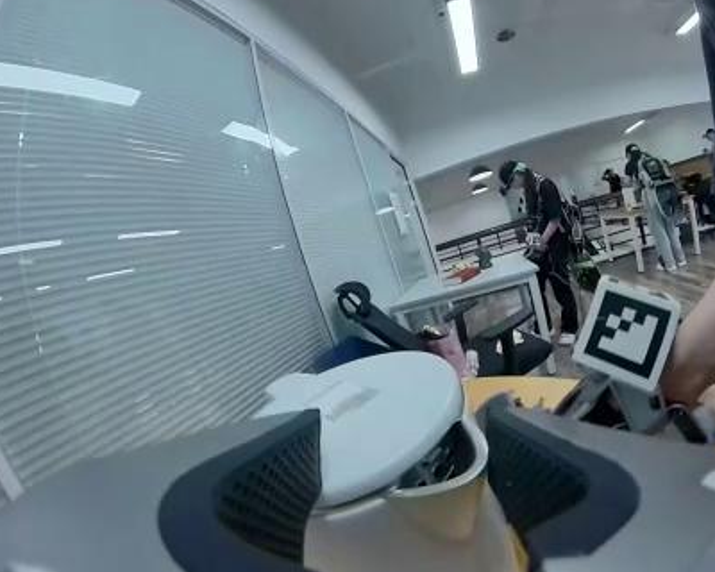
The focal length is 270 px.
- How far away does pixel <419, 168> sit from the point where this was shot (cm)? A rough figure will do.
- About 408 cm
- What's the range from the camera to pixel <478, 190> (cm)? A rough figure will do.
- About 420 cm
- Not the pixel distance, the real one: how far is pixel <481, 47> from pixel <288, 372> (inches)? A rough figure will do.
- About 170 in
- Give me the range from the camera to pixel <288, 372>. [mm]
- About 943 mm
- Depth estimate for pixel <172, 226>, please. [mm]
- About 705 mm
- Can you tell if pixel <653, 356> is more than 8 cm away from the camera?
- Yes
